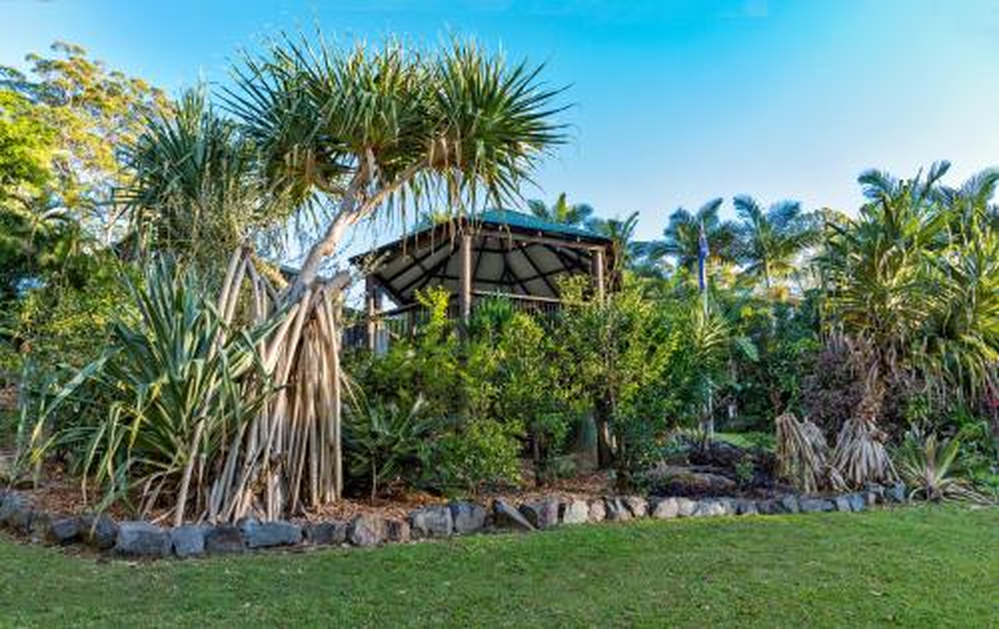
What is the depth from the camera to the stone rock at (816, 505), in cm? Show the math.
Edge pixels: (798, 505), (834, 505)
Physical size across the view ≈ 36.4 cm
Size in the image = 834 - 798 = 36 px
Focal length ≈ 700 px
Depth = focal length × physical size / size in the image = 700 × 36.4 / 36 = 707.8 cm
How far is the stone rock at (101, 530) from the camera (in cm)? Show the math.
Edge pixels: (82, 530), (118, 530)
Physical size across the view ≈ 24.8 cm
Size in the image = 118 - 82 = 36 px
Depth = focal length × physical size / size in the image = 700 × 24.8 / 36 = 482.2 cm
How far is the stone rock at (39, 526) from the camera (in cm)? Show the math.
Edge pixels: (39, 510), (39, 541)
Physical size across the view ≈ 23.3 cm
Size in the image = 541 - 510 = 31 px
Depth = focal length × physical size / size in the image = 700 × 23.3 / 31 = 526.1 cm
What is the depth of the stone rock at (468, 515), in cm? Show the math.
Edge pixels: (451, 515), (487, 515)
Physical size across the view ≈ 29.4 cm
Size in the image = 487 - 451 = 36 px
Depth = focal length × physical size / size in the image = 700 × 29.4 / 36 = 571.7 cm
